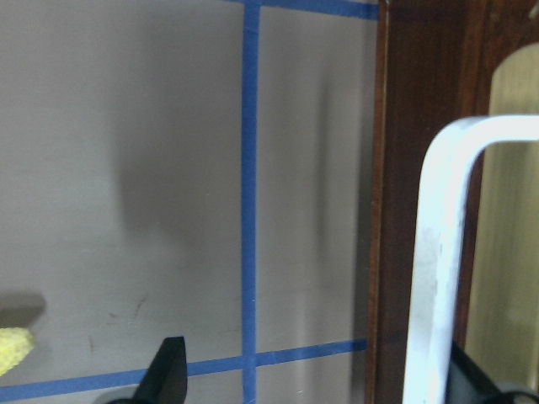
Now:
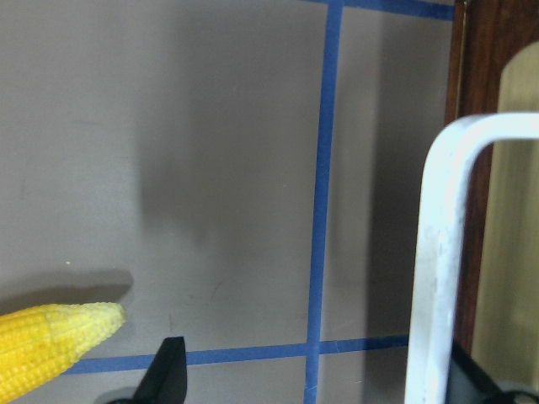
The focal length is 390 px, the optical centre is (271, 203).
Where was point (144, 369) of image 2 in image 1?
[65, 394]
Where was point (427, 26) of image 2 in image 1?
[351, 25]
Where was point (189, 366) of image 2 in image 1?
[119, 387]
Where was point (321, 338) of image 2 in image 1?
[257, 350]
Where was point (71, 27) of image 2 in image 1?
out of view
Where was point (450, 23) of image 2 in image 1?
[374, 22]
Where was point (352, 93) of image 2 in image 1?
[276, 97]
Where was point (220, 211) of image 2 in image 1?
[139, 224]
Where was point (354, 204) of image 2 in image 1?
[284, 210]
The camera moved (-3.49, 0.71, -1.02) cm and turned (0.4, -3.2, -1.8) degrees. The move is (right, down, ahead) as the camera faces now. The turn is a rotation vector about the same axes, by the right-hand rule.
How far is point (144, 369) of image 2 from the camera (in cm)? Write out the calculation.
Match in image 1: (65, 394)
Lens distortion: small
With the camera's turn undone = (65, 394) rotated by (-0.4, 3.2, 1.8) degrees = (86, 386)
Parallax in x = 86 - 144 = -58 px
Pixels from centre = 86 - 271 = -185 px
Depth = (focal length * move right - pixels from centre * move ahead) / parallax = (390 * (-3.49) - (-185) * (-1.02)) / (-58) = (-1361.1 - 188.7) / (-58) = -1549.8 / (-58) = 26.7 cm
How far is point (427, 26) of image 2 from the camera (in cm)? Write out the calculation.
Match in image 1: (351, 25)
Lens distortion: small
With the camera's turn undone = (351, 25) rotated by (-0.4, 3.2, 1.8) degrees = (379, 29)
Parallax in x = 379 - 427 = -48 px
Pixels from centre = 379 - 271 = 108 px
Depth = (focal length * move right - pixels from centre * move ahead) / parallax = (390 * (-3.49) - 108 * (-1.02)) / (-48) = (-1361.1 - (-110.16)) / (-48) = -1250.94 / (-48) = 26.1 cm
